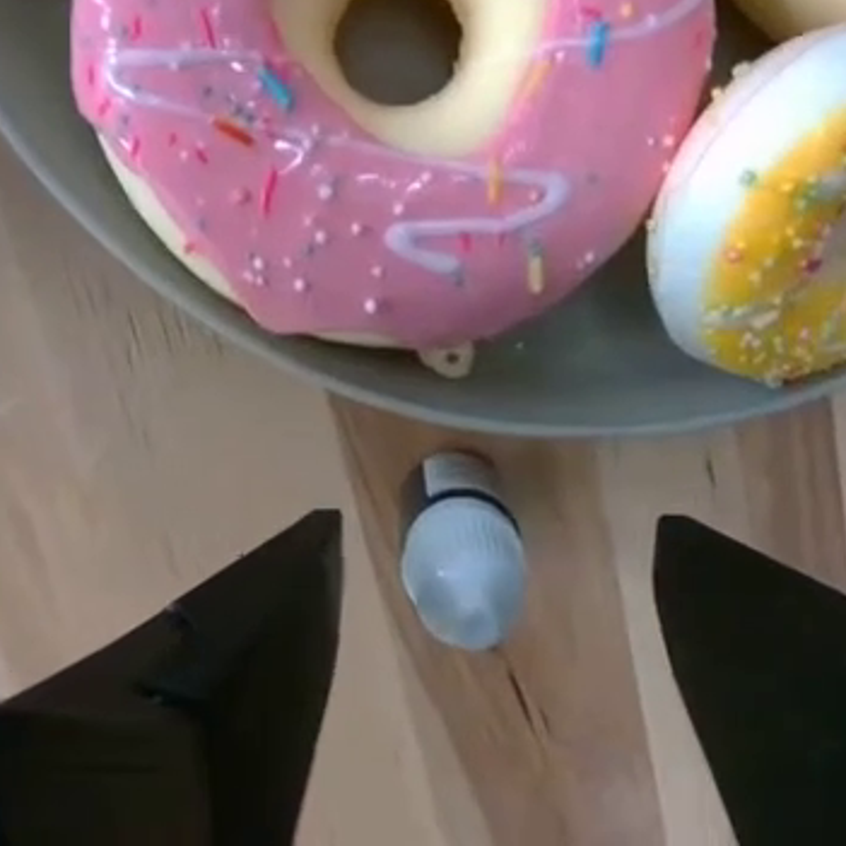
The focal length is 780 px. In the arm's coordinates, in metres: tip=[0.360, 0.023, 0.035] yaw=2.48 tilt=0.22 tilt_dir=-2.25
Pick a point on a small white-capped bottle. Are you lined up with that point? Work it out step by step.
Small white-capped bottle: at (461, 567)
Going straight down, the gripper lands at: (514, 555)
Gap right in the picture ≈ -0.007 m
Gap up in the picture ≈ 0.001 m
Picture right, in the arm's axes = (cos(yaw), sin(yaw)) = (cos(2.48), sin(2.48)) = (-0.789, 0.614)
Picture up, in the arm's axes = (-sin(yaw), cos(yaw)) = (-0.614, -0.789)
Move = gap right × picture right + gap up × picture up = -0.007 × (-0.789, 0.614) + 0.001 × (-0.614, -0.789) = (0.005, -0.005) m
Target = tip + move = (0.360, 0.023) + (0.005, -0.005) = (0.365, 0.018) m
Length of the move = √(0.005² + (-0.005)²) = 0.007 m
Lined up (within 0.02 m)? 0.007 < 0.02, so yes
